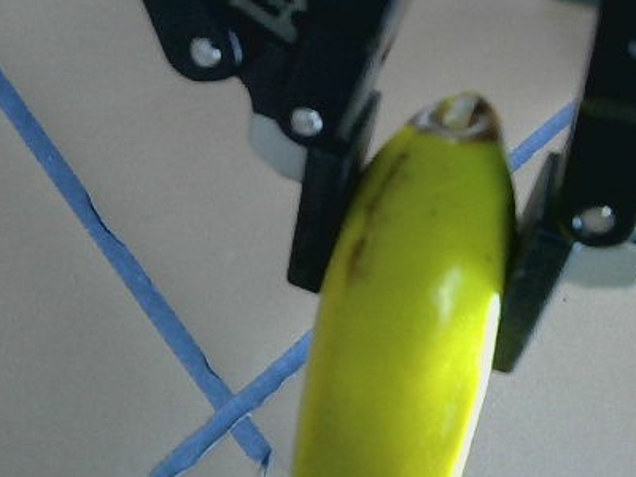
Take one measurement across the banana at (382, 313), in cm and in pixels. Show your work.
Real span ~ 2.9 cm
Edge pixels: (320, 302), (495, 333)
Apparent span = sqrt((495 - 320)**2 + (333 - 302)**2) = 178 px
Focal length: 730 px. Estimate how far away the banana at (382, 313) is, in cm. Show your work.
Distance = focal length * real span / apparent span = 730 * 2.9 / 178 = 11.9 cm
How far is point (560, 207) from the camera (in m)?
0.107
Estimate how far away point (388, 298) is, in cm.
11.6
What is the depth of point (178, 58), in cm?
11.7
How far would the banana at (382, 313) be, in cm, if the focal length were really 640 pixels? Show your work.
Distance = focal length * real span / apparent span = 640 * 2.9 / 178 = 10.4 cm
